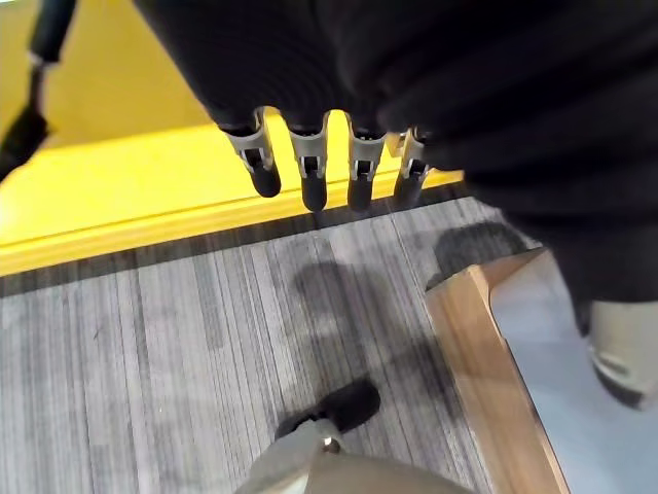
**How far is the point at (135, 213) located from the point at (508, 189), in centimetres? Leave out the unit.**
45.7

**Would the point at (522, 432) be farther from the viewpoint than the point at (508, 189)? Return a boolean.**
true

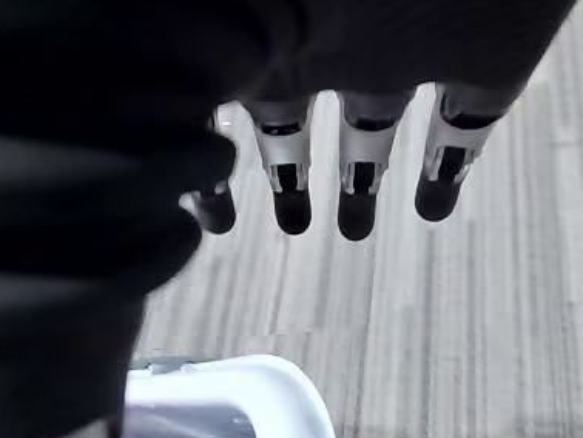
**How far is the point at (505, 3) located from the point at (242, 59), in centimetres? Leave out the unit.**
4.3

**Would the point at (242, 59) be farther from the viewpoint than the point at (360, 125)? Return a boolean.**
false

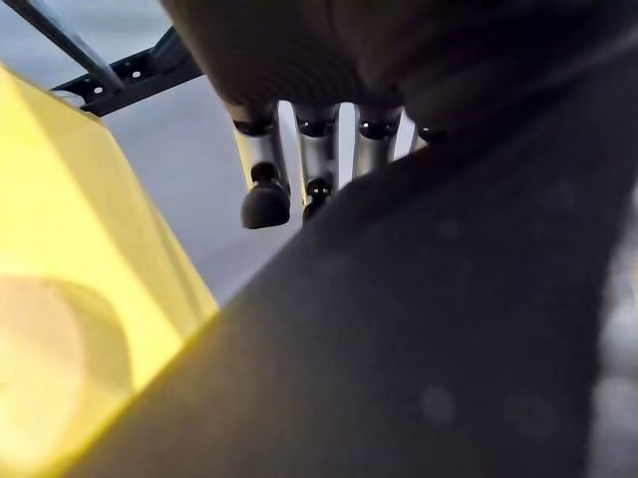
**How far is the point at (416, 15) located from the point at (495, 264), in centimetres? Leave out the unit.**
3.6

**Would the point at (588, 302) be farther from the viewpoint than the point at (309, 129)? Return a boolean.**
false

